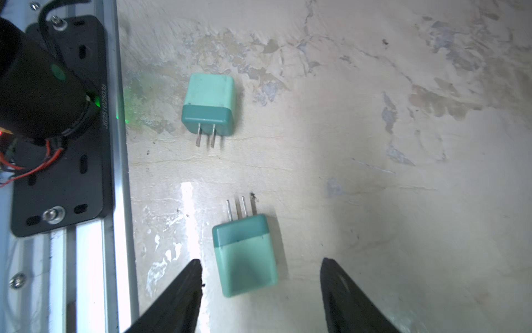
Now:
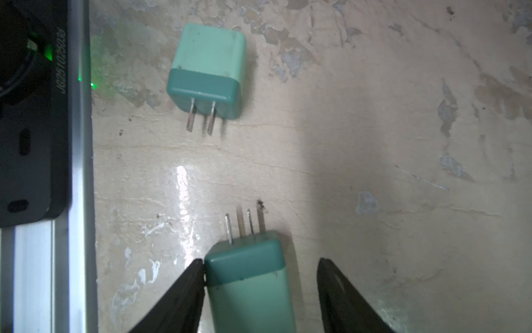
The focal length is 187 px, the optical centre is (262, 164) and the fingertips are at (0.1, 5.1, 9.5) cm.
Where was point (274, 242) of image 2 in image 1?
[260, 216]
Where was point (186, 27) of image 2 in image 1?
[192, 75]
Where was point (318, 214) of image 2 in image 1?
[297, 199]
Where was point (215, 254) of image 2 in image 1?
[219, 226]
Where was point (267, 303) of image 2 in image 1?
[256, 256]
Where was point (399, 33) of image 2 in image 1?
[348, 62]
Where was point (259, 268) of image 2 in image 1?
[250, 233]
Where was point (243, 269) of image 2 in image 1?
[239, 234]
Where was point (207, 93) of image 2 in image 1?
[209, 119]
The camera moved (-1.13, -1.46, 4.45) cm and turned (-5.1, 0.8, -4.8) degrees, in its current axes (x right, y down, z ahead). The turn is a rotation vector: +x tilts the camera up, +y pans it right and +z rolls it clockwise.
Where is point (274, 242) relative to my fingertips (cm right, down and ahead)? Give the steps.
Same point in image 1: (260, 216)
Lens distortion: small
With the camera's turn undone = (260, 216) rotated by (5.1, -0.8, 4.8) degrees = (254, 198)
Disparity in y = 198 - 242 = -44 px
Pixels from centre = 198 - 164 = 34 px
Depth = (focal length * move down - pixels from centre * move ahead) / disparity = (187 * (-1.46) - 34 * 4.45) / (-44) = (-273.02 - 151.3) / (-44) = -424.32 / (-44) = 9.6 cm
Right of the camera: about 0.6 cm
Down from the camera: about 3.7 cm
Offset = (right, down, depth) - fingertips = (0.6, 3.7, 9.6) - (0.1, 5.1, 9.5) = (0.5, -1.4, 0.1) cm
Between the fingers? maybe
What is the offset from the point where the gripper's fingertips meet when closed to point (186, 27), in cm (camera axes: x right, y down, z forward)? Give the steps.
Same point in image 1: (192, 75)
Lens distortion: small
With the camera's turn undone = (192, 75) rotated by (5.1, -0.8, 4.8) degrees = (194, 47)
Disparity in y = 47 - 27 = 20 px
Pixels from centre = 47 - 164 = -117 px
Depth = (focal length * move down - pixels from centre * move ahead) / disparity = (187 * (-1.46) - (-117) * 4.45) / 20 = (-273.02 - (-520.65)) / 20 = 247.63 / 20 = 12.4 cm
Right of the camera: about -5.1 cm
Down from the camera: about -8.5 cm
Offset = (right, down, depth) - fingertips = (-5.1, -8.5, 12.4) - (0.1, 5.1, 9.5) = (-5.2, -13.6, 2.9) cm
Between the fingers? no
